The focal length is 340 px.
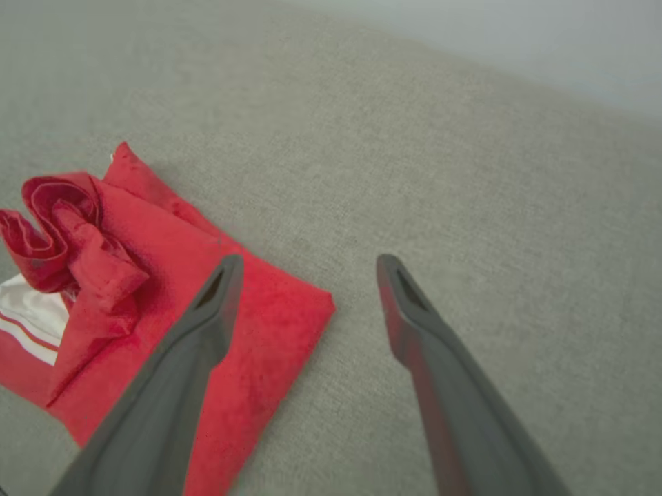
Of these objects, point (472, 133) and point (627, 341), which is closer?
point (627, 341)

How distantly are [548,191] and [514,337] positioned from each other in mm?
117

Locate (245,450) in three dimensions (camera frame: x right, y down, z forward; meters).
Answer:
(-0.046, 0.108, 0.176)

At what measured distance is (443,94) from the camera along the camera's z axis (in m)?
0.306

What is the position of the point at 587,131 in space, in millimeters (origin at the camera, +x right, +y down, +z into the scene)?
(217, -98, 293)

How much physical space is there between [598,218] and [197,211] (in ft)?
0.946

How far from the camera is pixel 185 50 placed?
33.1 cm

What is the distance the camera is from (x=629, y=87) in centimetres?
43.3

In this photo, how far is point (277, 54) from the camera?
330 mm

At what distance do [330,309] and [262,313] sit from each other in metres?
0.039

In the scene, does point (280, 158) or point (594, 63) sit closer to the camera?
point (280, 158)

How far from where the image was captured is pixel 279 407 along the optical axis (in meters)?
0.195

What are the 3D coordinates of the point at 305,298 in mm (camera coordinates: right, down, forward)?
(-15, 28, 190)

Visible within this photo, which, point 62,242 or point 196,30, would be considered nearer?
point 62,242

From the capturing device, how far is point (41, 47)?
340 mm

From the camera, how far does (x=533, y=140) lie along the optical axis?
282mm

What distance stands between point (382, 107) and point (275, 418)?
0.254 m

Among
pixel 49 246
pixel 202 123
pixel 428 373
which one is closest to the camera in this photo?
pixel 428 373

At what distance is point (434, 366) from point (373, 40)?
0.365 meters

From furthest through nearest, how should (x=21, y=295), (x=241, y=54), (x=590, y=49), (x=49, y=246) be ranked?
(x=590, y=49) → (x=241, y=54) → (x=21, y=295) → (x=49, y=246)

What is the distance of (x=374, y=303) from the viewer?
21.7 centimetres

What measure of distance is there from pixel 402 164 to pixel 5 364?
0.310m

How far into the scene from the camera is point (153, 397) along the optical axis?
59mm
